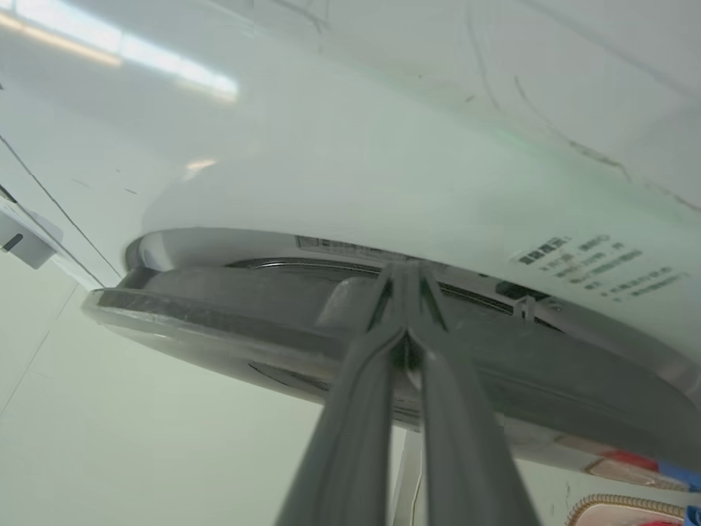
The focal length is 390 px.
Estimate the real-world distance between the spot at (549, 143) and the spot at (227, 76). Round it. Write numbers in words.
Eight centimetres.
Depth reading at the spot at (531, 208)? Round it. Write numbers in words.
Eleven centimetres.
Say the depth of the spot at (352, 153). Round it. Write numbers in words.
Eleven centimetres.
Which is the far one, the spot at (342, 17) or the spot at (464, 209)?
The spot at (464, 209).
